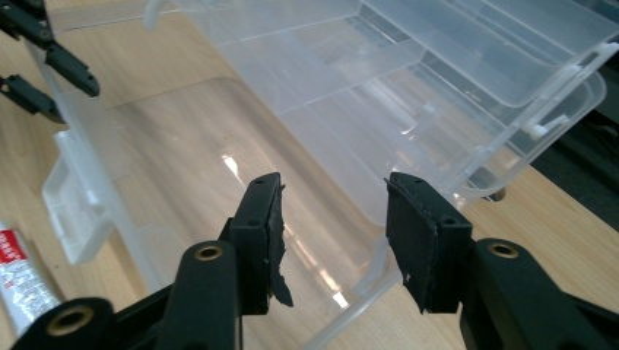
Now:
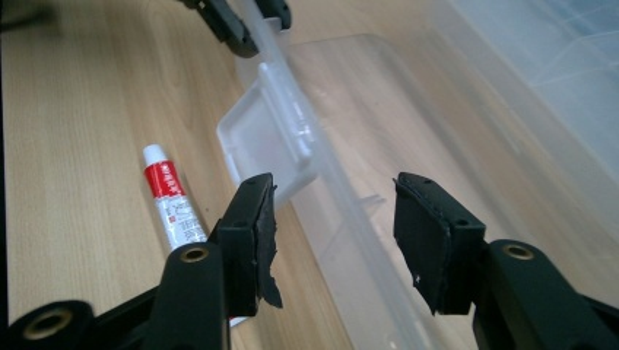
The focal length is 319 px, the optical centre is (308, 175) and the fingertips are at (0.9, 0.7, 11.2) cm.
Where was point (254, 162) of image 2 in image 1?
[84, 215]
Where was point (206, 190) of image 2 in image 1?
[55, 248]
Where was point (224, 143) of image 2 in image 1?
[50, 204]
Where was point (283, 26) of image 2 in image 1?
[93, 94]
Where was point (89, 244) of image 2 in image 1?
out of view
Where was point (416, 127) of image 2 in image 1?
[263, 152]
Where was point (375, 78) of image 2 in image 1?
[225, 115]
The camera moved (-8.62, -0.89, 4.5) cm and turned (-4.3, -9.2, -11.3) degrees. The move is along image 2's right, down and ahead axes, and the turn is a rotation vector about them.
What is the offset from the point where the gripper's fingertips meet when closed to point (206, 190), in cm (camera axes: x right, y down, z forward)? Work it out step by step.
In image 1: (55, 248)
Lens distortion: small
Corrected for the turn = (55, 248) rotated by (4.3, 9.2, 11.3) degrees = (125, 177)
Parallax in x = 125 - 206 = -81 px
Pixels from centre = 125 - 308 = -183 px
Depth = (focal length × move right - pixels from centre × move ahead) / parallax = (319 × (-8.62) - (-183) × 4.5) / (-81) = (-2749.78 - (-823.5)) / (-81) = -1926.28 / (-81) = 23.8 cm
Right of the camera = (x - centre x) × depth / focal length = (206 - 308) × 23.8 / 319 = -7.6 cm
Down from the camera = (y - centre y) × depth / focal length = (190 - 175) × 23.8 / 319 = 1.1 cm
Offset = (right, down, depth) - fingertips = (-7.6, 1.1, 23.8) - (0.9, 0.7, 11.2) = (-8.5, 0.4, 12.6) cm
Would closing now pinch that exact spot? no
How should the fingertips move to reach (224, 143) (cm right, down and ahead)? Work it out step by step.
In image 1: (50, 204)
Lens distortion: small
Corrected for the turn = (50, 204) rotated by (4.3, 9.2, 11.3) degrees = (127, 137)
Parallax in x = 127 - 224 = -97 px
Pixels from centre = 127 - 308 = -181 px
Depth = (focal length × move right - pixels from centre × move ahead) / parallax = (319 × (-8.62) - (-181) × 4.5) / (-97) = (-2749.78 - (-814.5)) / (-97) = -1935.28 / (-97) = 20.0 cm
Right of the camera = (x - centre x) × depth / focal length = (224 - 308) × 20.0 / 319 = -5.3 cm
Down from the camera = (y - centre y) × depth / focal length = (143 - 175) × 20.0 / 319 = -2.0 cm
Offset = (right, down, depth) - fingertips = (-5.3, -2.0, 20.0) - (0.9, 0.7, 11.2) = (-6.2, -2.7, 8.8) cm
Would closing now pinch that exact spot? no
